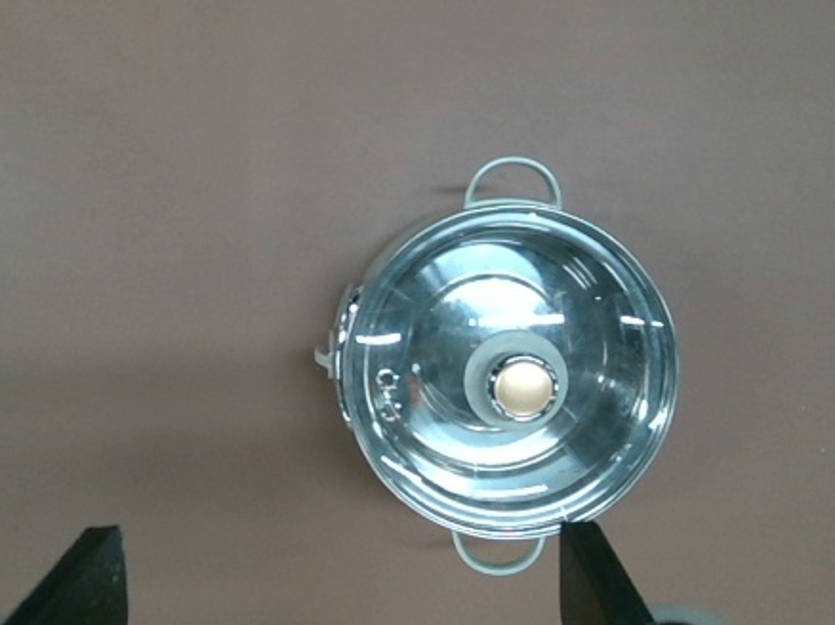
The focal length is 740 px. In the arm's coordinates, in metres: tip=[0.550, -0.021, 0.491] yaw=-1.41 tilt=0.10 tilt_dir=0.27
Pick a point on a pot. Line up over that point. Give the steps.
Pot: pixel (498, 359)
Spot straight below the gripper: (379, 340)
Error right in the picture ≈ 0.080 m
Error up in the picture ≈ -0.006 m
Picture right, in the arm's axes = (cos(yaw), sin(yaw)) = (cos(-1.41), sin(-1.41)) = (0.160, -0.987)
Picture up, in the arm's axes = (-sin(yaw), cos(yaw)) = (0.987, 0.160)
Move = error right × picture right + error up × picture up = 0.080 × (0.160, -0.987) + (-0.006) × (0.987, 0.160) = (0.007, -0.080) m
Target = tip + move = (0.550, -0.021) + (0.007, -0.080) = (0.557, -0.101) m
Distance to move = √(0.007² + (-0.080)²) = 0.080 m
Lined up before the move (within 0.02 m)? 0.080 ≥ 0.02, so no
